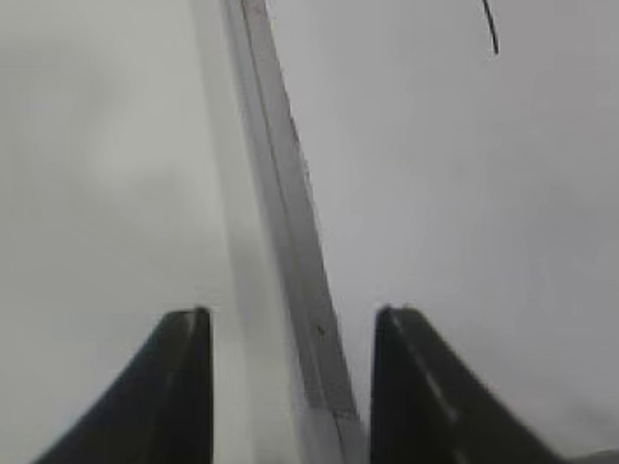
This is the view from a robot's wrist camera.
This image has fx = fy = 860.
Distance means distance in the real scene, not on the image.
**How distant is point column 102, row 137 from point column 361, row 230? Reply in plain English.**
The distance is about 4.6 inches.

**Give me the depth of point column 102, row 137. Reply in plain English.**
14.4 inches from the camera.

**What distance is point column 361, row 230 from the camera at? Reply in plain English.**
Roughly 13.9 inches.

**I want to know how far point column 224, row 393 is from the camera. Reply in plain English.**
Somewhere near 12.8 inches.

